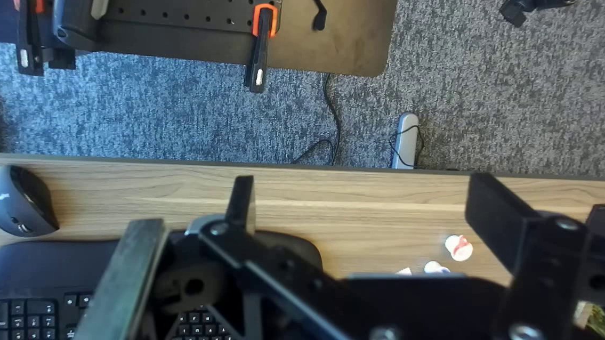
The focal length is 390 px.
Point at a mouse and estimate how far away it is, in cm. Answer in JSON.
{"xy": [18, 204], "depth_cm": 48.2}
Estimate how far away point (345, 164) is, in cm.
137.6
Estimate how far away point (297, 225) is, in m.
0.597
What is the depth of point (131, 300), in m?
0.084
